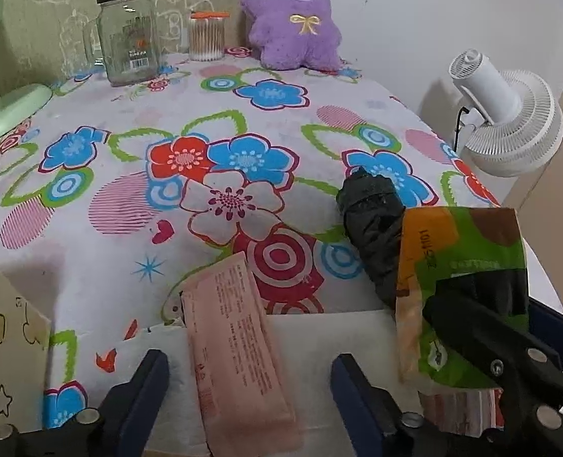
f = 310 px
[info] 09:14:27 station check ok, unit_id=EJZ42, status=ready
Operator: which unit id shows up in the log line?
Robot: unit id EJZ42
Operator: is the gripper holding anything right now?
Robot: it doesn't seem to be gripping anything, its jaws are open on either side of a flat pink thing.
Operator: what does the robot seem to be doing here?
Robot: picking up something on the table
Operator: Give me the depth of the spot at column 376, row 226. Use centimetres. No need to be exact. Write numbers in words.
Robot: seventeen centimetres
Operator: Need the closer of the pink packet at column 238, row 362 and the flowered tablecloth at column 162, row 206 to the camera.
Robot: the pink packet
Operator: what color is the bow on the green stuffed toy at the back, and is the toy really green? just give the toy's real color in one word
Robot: purple
